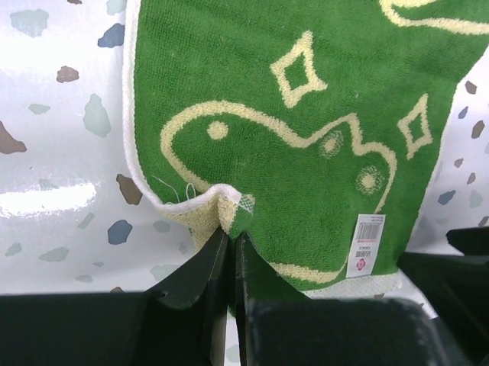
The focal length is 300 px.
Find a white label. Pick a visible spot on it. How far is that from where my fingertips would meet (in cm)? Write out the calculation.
Where the fingertips would meet: at (232, 234), depth ≈ 14.8 cm
White label: at (364, 251), depth ≈ 22.0 cm
Forward = object depth − fingertip depth = 22.0 − 14.8 = 7.2 cm
Right of the fingertips ≈ 9.3 cm
Down from the fingertips ≈ 2.5 cm
Total distance = √(forward² + right² + down²) = √(7.2² + 9.3² + 2.5²) = 12.0 cm
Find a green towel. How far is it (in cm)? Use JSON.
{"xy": [284, 120], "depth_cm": 17.5}
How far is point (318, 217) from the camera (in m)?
0.196
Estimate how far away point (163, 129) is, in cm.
15.9
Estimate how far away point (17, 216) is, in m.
0.151
